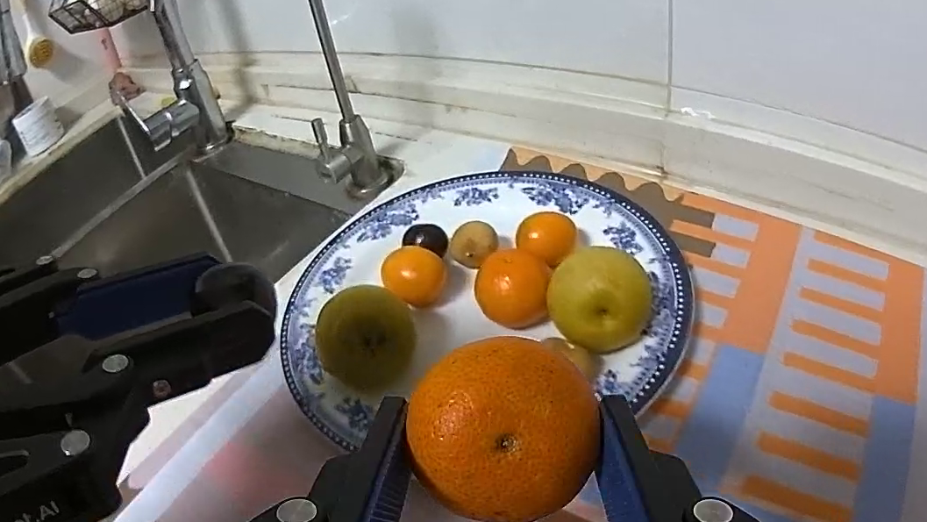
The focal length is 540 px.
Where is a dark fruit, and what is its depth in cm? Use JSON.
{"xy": [429, 236], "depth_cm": 30.6}
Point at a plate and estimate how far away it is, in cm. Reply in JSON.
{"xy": [638, 371], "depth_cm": 23.2}
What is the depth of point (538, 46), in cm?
37.4
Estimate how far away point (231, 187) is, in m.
0.48
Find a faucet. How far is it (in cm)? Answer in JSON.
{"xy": [355, 161], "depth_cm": 40.5}
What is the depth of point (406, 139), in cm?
45.5
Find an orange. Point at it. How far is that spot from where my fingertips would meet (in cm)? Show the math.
Where the fingertips would meet: pixel (507, 412), depth ~ 12.9 cm
Orange: pixel (502, 418), depth ~ 10.0 cm
Forward = object depth - fingertip depth = 10.0 - 12.9 = -2.9 cm
Right of the fingertips ~ -0.1 cm
Down from the fingertips ~ -0.7 cm
Straight-line distance = sqrt(forward**2 + right**2 + down**2) = sqrt((-2.9)**2 + (-0.1)**2 + (-0.7)**2) = 3.0 cm
